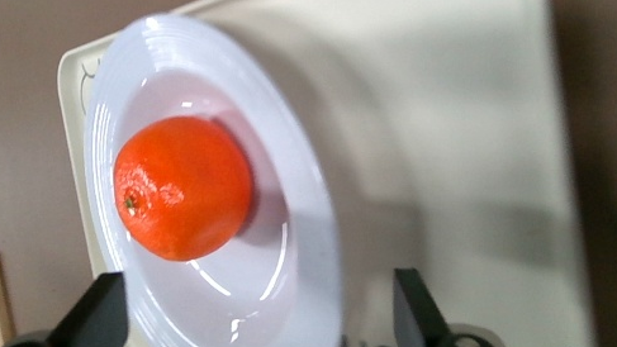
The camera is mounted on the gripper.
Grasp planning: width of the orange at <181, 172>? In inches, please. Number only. 2.9
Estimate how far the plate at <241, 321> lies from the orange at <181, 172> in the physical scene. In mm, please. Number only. 113
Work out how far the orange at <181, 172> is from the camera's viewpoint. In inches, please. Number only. 9.7
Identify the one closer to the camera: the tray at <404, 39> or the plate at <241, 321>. tray
